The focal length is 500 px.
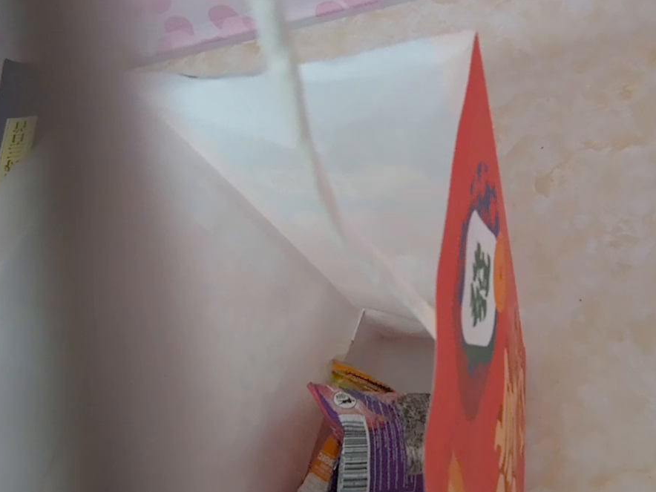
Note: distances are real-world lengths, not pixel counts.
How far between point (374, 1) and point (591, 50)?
0.815 ft

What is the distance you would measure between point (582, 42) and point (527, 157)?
0.132 metres

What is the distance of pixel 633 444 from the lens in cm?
29.1

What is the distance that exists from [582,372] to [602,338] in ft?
0.093

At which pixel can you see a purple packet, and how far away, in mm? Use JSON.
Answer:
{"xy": [359, 473], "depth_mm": 218}

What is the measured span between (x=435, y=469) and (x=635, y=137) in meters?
0.407

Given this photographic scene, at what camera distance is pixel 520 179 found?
404mm

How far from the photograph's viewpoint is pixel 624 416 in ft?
0.982

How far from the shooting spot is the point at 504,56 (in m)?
0.467

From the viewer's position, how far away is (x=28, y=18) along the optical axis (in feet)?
2.066

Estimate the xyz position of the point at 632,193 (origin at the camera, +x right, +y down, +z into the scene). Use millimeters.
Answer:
(245, -40, 365)

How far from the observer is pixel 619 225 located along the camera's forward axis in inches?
14.08

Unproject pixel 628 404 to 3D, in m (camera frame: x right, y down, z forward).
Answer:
(0.204, 0.101, 0.302)

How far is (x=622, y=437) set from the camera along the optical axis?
0.966 feet

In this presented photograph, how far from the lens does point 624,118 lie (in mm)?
396
